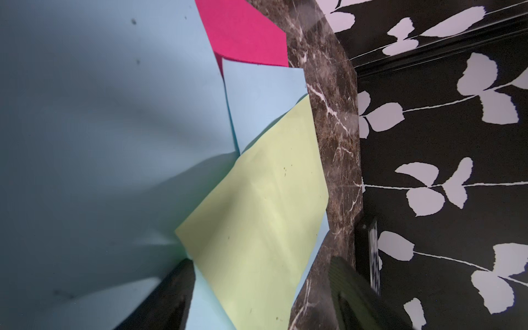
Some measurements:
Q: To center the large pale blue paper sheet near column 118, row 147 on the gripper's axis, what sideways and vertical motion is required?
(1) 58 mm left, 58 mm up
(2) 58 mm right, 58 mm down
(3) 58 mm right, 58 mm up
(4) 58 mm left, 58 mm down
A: (1) 58 mm left, 58 mm up
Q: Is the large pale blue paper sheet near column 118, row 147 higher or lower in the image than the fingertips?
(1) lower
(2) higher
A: (2) higher
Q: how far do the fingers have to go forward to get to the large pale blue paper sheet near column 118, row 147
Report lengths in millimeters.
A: 7 mm
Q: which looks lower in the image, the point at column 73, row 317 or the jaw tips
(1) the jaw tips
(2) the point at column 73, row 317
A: (2) the point at column 73, row 317
